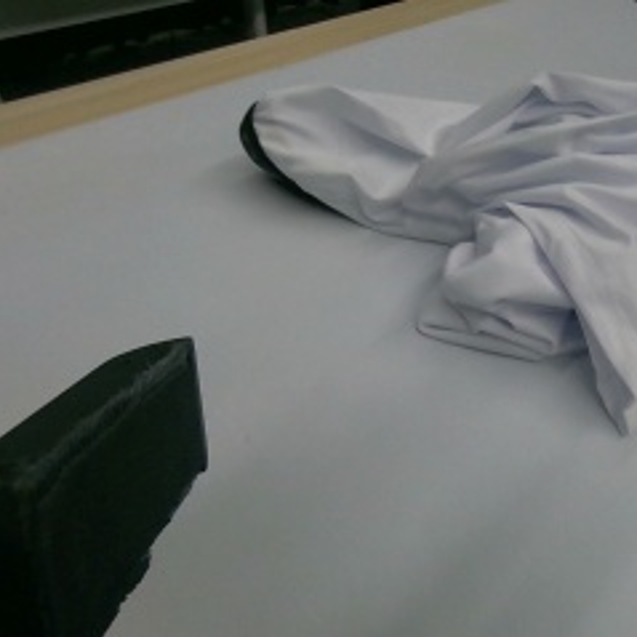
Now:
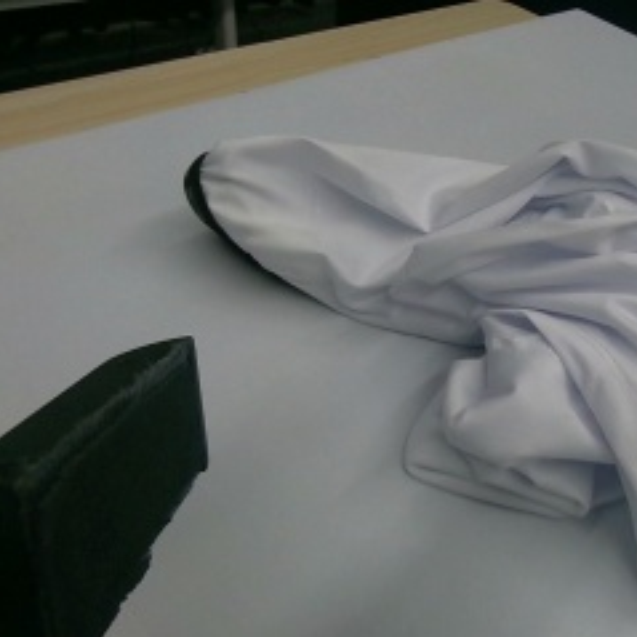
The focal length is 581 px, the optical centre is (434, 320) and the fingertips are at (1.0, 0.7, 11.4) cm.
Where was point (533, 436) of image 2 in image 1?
[507, 284]
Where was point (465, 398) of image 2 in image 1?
[457, 265]
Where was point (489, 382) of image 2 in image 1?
[476, 253]
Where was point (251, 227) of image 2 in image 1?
[294, 158]
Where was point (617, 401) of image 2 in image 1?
[570, 255]
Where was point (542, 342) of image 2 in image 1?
[516, 221]
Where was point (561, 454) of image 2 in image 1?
[530, 298]
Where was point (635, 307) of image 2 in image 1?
[587, 191]
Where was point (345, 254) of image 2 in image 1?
[367, 176]
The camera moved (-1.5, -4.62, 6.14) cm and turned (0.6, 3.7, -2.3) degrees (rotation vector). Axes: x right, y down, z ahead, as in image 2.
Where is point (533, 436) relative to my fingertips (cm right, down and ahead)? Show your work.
Match in image 1: (507, 284)
Lens distortion: small
Without the rotation = (507, 284) rotated by (-0.6, -3.7, 2.3) degrees = (470, 292)
Disparity in y = 292 − 436 = -144 px
Pixels from centre = 292 − 320 = -28 px
Depth = (focal length × move down − pixels from centre × move ahead) / disparity = (581 × (-4.62) − (-28) × 6.14) / (-144) = (-2684.22 − (-171.92)) / (-144) = -2512.3 / (-144) = 17.4 cm
Right of the camera = (x − centre x) × depth / focal length = (533 − 434) × 17.4 / 581 = 3.0 cm
Down from the camera = (y − centre y) × depth / focal length = (436 − 320) × 17.4 / 581 = 3.5 cm
Offset = (right, down, depth) − fingertips = (3.0, 3.5, 17.4) − (1.0, 0.7, 11.4) = (2.0, 2.8, 6.0) cm
Would closing now pinch that exact spot? no
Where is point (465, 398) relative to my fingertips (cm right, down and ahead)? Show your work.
Match in image 1: (457, 265)
Lens distortion: small
Without the rotation = (457, 265) rotated by (-0.6, -3.7, 2.3) degrees = (422, 271)
Disparity in y = 271 − 398 = -127 px
Pixels from centre = 271 − 320 = -49 px
Depth = (focal length × move down − pixels from centre × move ahead) / disparity = (581 × (-4.62) − (-49) × 6.14) / (-127) = (-2684.22 − (-300.86)) / (-127) = -2383.36 / (-127) = 18.8 cm
Right of the camera = (x − centre x) × depth / focal length = (465 − 434) × 18.8 / 581 = 1.0 cm
Down from the camera = (y − centre y) × depth / focal length = (398 − 320) × 18.8 / 581 = 2.5 cm
Offset = (right, down, depth) − fingertips = (1.0, 2.5, 18.8) − (1.0, 0.7, 11.4) = (0.0, 1.8, 7.4) cm
Would closing now pinch that exact spot? no
